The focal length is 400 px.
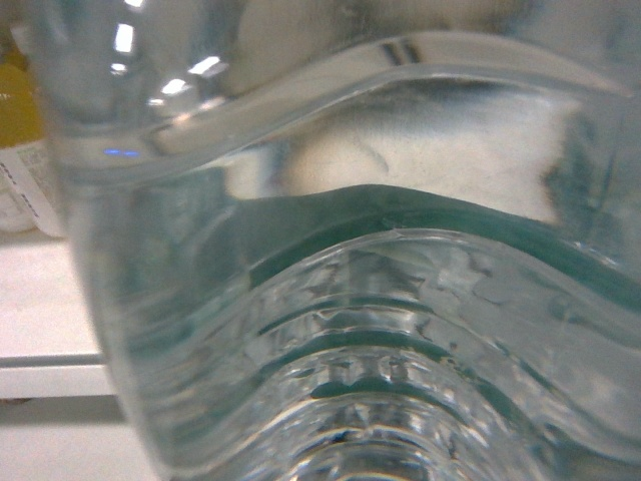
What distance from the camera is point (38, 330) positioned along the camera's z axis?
0.325m

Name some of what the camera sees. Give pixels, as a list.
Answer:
- clear ribbed water bottle (352, 331)

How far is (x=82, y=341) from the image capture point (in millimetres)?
310

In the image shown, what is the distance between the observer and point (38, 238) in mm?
410

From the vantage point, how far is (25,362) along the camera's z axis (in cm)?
30.6

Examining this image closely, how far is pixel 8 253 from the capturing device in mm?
411

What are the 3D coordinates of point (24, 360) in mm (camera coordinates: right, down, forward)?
(-233, 85, 306)

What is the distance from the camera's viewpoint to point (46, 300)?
0.353 meters

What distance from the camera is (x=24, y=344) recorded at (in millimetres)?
314

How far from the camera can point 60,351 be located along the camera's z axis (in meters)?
0.304

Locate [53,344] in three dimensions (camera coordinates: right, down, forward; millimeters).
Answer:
(-214, 74, 311)
